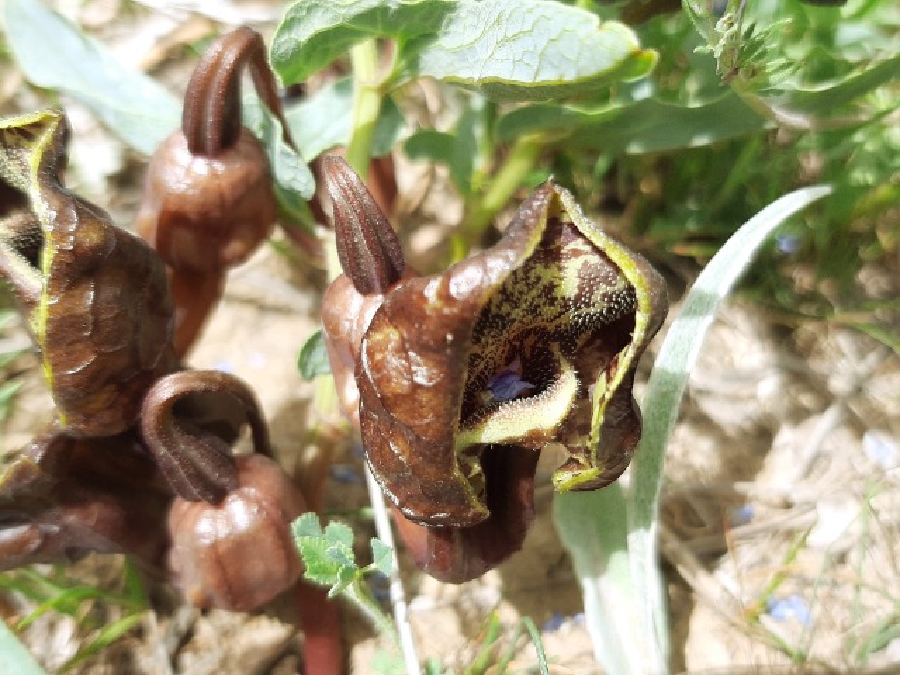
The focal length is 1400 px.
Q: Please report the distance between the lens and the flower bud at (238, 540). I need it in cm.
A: 15 centimeters
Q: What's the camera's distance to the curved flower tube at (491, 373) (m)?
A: 0.13 meters
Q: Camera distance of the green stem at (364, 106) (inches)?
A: 7 inches
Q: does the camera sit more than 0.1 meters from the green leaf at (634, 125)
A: Yes
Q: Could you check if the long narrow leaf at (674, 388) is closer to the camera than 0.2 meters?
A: Yes
